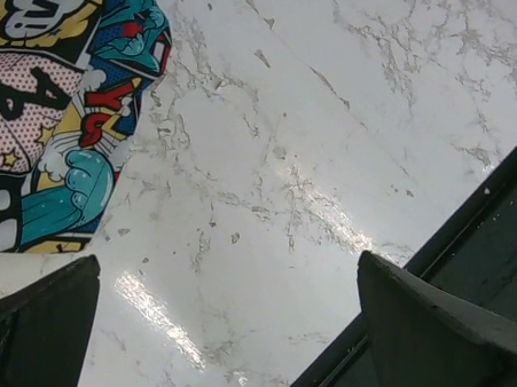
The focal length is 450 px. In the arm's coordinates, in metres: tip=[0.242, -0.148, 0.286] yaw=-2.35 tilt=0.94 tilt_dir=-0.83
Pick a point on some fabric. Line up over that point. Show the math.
Fabric: at (13, 46)
Where the gripper would land: (209, 245)
Error right in the image ~ -0.134 m
Error up in the image ~ 0.137 m
Image right, in the arm's axes = (cos(yaw), sin(yaw)) = (cos(-2.35), sin(-2.35)) = (-0.703, -0.711)
Image up, in the arm's axes = (-sin(yaw), cos(yaw)) = (0.711, -0.703)
Move = error right * image right + error up * image up = -0.134 * (-0.703, -0.711) + 0.137 * (0.711, -0.703) = (0.192, -0.001) m
Goal = tip + move = (0.242, -0.148) + (0.192, -0.001) = (0.434, -0.149) m
Length of the move = sqrt(0.192**2 + (-0.001)**2) = 0.192 m
Already lined up (within 0.02 m)? 0.192 >= 0.02, so no
